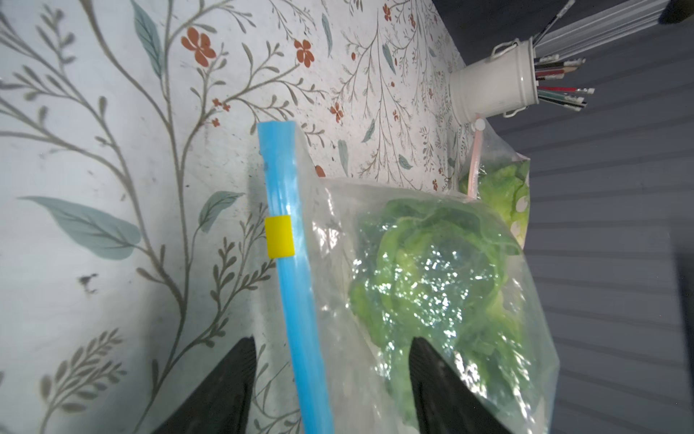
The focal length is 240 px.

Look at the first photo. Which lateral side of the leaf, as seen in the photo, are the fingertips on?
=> Right.
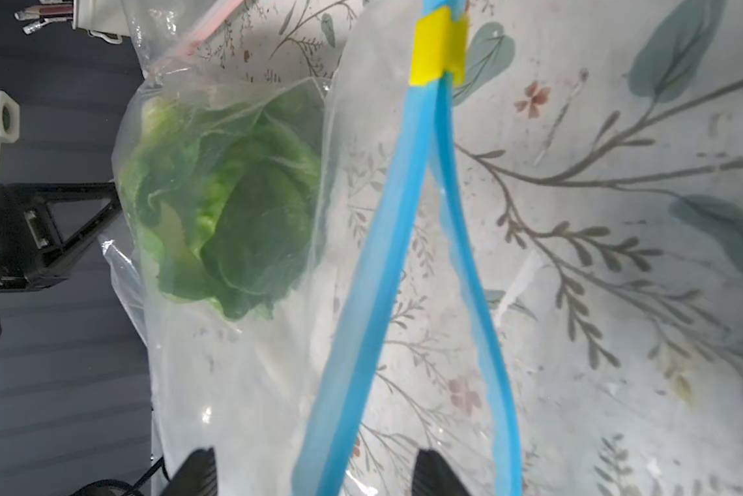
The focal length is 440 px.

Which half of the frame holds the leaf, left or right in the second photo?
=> Right.
